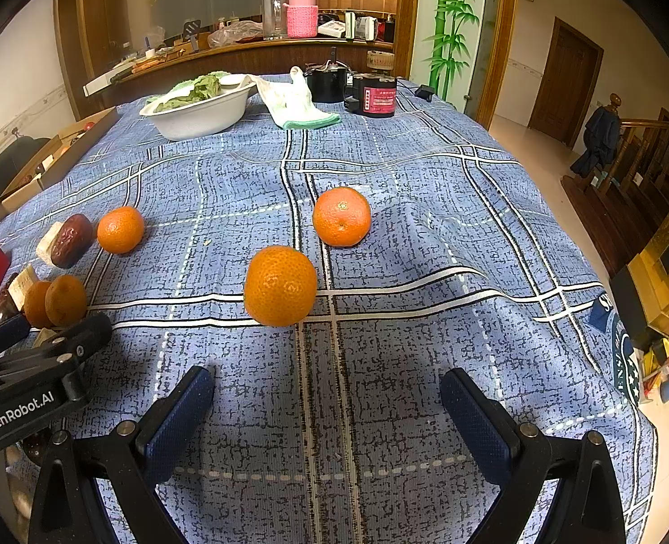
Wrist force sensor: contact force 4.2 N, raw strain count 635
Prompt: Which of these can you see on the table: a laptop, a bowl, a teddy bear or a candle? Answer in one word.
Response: Bowl

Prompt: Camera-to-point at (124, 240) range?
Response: 142 mm

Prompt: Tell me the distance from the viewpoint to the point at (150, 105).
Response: 253 mm

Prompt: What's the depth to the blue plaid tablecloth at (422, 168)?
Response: 199 mm

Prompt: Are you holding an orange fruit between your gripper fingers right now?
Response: No, there is nothing between my gripper fingers.

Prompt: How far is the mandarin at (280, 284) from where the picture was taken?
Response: 107 mm

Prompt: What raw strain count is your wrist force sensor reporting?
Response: The raw strain count is 635.

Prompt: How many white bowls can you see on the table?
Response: There is one white bowl on the table.

